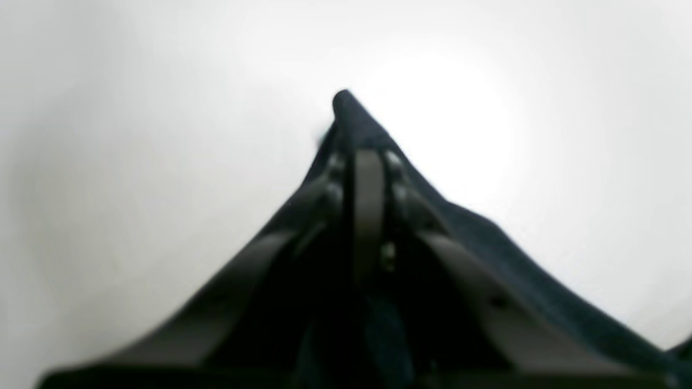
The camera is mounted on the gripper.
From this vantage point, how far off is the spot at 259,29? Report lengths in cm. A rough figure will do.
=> 15 centimeters
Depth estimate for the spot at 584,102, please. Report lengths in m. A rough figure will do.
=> 0.14 meters
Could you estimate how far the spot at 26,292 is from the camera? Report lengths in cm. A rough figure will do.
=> 12 centimeters
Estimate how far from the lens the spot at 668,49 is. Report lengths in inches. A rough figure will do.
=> 6 inches
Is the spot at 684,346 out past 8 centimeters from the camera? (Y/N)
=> Y
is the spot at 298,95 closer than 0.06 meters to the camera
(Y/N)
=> N
